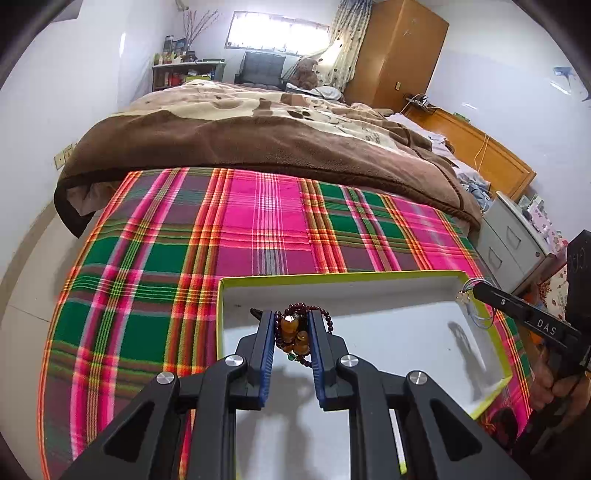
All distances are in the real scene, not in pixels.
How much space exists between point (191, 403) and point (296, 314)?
0.259ft

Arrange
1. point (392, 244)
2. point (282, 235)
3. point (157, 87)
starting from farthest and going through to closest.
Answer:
point (157, 87) > point (392, 244) > point (282, 235)

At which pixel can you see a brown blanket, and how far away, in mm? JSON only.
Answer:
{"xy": [259, 137], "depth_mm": 582}

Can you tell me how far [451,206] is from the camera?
73.5 cm

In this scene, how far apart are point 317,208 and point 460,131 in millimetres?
1816

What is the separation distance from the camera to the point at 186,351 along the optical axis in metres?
0.14

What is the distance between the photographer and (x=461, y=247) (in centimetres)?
33.4

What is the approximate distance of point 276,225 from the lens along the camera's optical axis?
251mm

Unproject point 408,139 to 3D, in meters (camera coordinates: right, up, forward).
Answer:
(0.692, 0.714, 1.099)

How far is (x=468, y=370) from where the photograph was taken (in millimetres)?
167

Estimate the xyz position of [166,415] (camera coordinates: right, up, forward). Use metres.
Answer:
(-0.035, -0.044, 0.044)

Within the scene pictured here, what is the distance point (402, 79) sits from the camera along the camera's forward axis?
1486 mm

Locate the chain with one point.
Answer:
(471,295)

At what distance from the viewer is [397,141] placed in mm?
1068

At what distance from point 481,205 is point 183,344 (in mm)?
1304

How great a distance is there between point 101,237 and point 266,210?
19.5cm

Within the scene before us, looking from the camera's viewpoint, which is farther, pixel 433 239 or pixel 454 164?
pixel 454 164

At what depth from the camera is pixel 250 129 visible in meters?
0.59

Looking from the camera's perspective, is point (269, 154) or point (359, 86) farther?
point (359, 86)

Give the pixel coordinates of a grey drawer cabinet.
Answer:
[513, 236]
